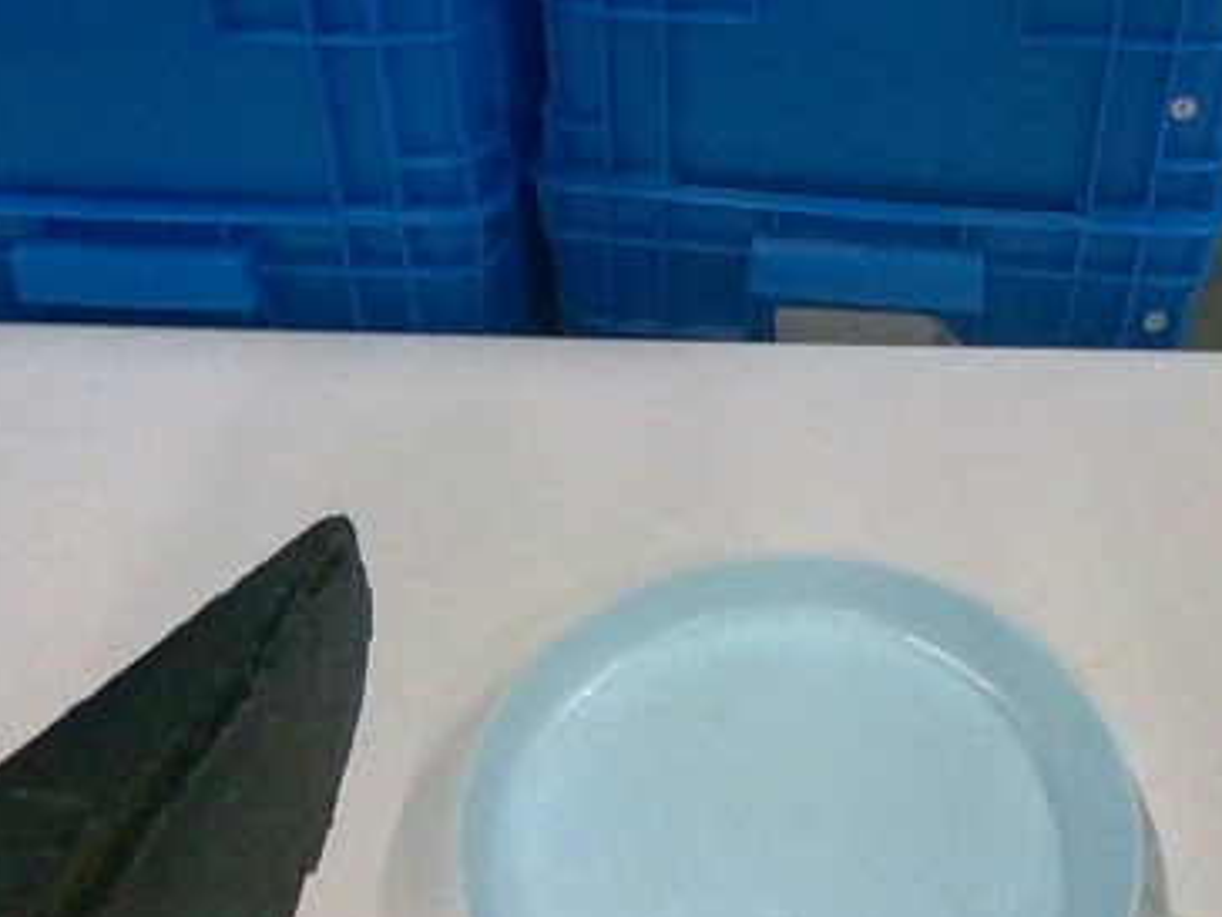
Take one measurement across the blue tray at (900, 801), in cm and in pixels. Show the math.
Physical span ≈ 19.2 cm
Opposite edges: (461, 801), (1139, 801)
Span in pixels = 1139 − 461 = 678 px
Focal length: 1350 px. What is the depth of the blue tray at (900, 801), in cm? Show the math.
Distance = focal length × physical span ÷ span in pixels = 1350 × 19.2 ÷ 678 = 38.2 cm
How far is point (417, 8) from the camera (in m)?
0.533
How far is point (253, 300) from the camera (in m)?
0.587
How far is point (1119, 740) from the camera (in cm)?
41.0
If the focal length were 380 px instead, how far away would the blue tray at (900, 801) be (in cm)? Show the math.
Distance = focal length × physical span ÷ span in pixels = 380 × 19.2 ÷ 678 = 10.8 cm
